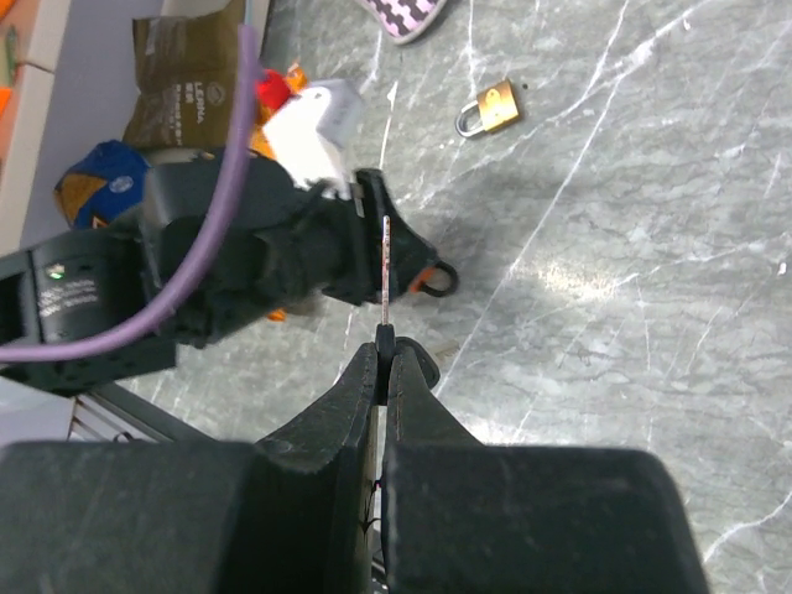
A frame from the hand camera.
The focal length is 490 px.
Input: Compute the real length of the brass padlock at (496, 104).
Output: About 60 mm
Input: Which one's further back, the brass padlock at (496, 104) or the brown bag at (186, 56)?
Output: The brown bag
